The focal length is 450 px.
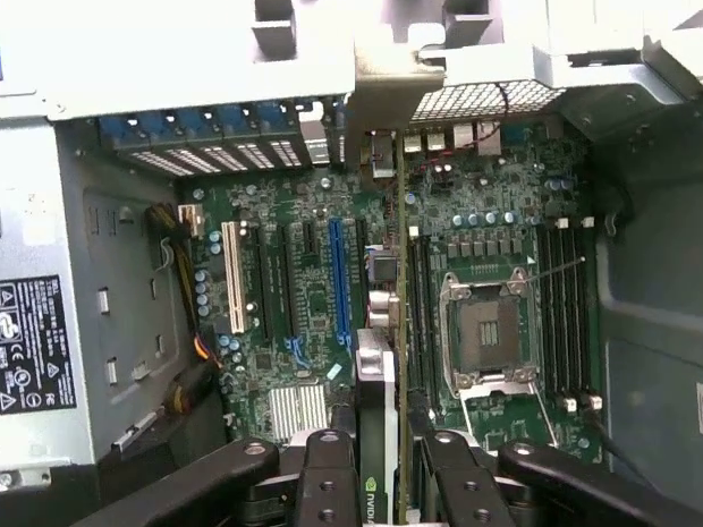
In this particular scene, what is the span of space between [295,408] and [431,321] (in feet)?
0.422

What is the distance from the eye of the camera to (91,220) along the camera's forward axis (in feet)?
0.756

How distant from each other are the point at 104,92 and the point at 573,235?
328mm

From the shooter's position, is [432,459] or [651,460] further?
[651,460]

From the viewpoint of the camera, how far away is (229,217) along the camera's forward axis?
35.3 cm

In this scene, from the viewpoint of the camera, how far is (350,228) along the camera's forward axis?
1.159ft

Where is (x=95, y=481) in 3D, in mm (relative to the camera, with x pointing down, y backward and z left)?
(106, -213, 124)

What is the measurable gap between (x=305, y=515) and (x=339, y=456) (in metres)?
0.025

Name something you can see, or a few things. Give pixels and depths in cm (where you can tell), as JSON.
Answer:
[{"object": "bracket", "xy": [383, 87]}, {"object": "socket", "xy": [490, 333], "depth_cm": 35.8}]

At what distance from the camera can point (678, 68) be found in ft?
0.690

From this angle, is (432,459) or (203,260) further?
(203,260)

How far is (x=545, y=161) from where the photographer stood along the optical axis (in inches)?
13.96

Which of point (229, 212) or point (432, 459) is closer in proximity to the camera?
point (432, 459)

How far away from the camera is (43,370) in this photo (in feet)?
0.690

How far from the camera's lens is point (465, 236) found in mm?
355

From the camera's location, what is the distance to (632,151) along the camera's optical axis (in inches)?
11.88

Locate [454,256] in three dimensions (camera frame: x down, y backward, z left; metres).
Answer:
(-0.005, -0.351, -0.081)

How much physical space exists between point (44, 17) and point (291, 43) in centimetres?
20.5
